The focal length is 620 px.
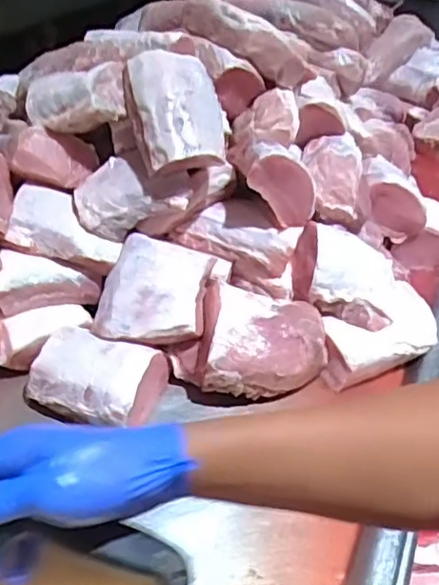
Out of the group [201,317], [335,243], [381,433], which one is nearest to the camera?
[381,433]

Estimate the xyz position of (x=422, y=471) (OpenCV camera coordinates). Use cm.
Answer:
(12.1, 10.7, 36.6)

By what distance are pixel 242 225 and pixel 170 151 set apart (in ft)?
0.504

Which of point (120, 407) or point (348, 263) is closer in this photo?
point (120, 407)

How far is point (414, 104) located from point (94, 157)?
92.0 centimetres

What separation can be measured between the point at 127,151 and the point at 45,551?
621 mm

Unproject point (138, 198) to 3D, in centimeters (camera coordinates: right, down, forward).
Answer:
(-10.8, -12.5, 82.6)

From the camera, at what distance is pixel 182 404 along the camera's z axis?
0.789 meters

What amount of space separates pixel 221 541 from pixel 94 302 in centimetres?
38.3

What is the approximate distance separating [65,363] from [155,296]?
140mm

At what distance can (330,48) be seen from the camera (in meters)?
1.317

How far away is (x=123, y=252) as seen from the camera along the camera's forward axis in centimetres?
84.0

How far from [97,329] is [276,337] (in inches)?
9.09

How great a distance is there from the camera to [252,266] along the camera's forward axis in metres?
0.870

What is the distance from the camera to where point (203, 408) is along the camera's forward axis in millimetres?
775

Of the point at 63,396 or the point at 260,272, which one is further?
the point at 260,272

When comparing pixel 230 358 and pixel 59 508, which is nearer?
pixel 59 508

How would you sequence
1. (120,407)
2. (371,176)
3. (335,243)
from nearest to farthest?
(120,407)
(335,243)
(371,176)

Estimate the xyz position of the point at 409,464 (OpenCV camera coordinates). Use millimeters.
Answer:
(114, 103, 368)

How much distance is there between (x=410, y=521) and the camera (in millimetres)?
371

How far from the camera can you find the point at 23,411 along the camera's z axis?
0.758 metres

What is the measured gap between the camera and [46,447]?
1.159 ft

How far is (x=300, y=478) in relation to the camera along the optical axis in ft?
1.216
